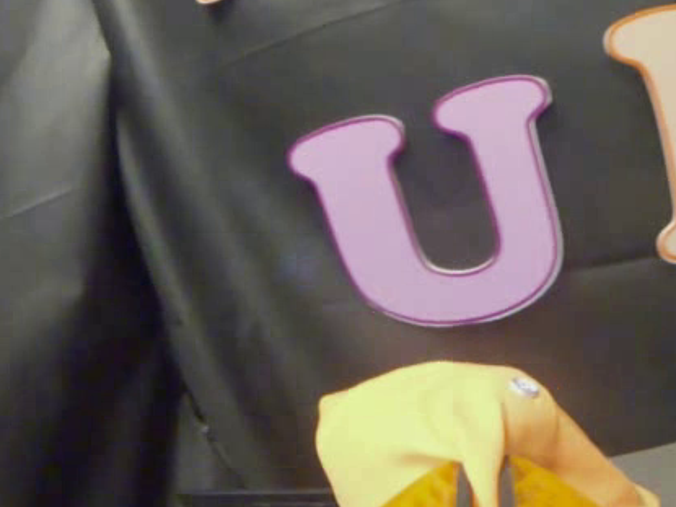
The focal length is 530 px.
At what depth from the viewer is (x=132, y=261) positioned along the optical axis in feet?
2.193

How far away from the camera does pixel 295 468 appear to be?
74.0cm

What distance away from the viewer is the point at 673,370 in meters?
0.517

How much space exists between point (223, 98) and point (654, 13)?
1.668 ft

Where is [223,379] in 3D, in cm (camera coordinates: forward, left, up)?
(70.3, 16.3, -19.1)

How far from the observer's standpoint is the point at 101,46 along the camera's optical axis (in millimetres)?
635

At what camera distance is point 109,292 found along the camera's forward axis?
629 mm

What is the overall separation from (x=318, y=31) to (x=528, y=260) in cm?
38.3

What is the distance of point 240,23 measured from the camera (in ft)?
1.970

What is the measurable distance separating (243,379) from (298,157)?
34.2 cm

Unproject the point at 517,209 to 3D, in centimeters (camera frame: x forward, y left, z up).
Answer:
(53.9, -18.8, 5.4)

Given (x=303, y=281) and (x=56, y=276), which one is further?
(x=303, y=281)

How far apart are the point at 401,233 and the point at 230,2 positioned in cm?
39.8

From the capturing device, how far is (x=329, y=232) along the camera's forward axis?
2.093 feet

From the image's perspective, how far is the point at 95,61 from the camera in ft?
2.063

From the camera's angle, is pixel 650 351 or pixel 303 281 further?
pixel 303 281

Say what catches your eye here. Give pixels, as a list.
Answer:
- bunched orange-yellow garment (455, 439)
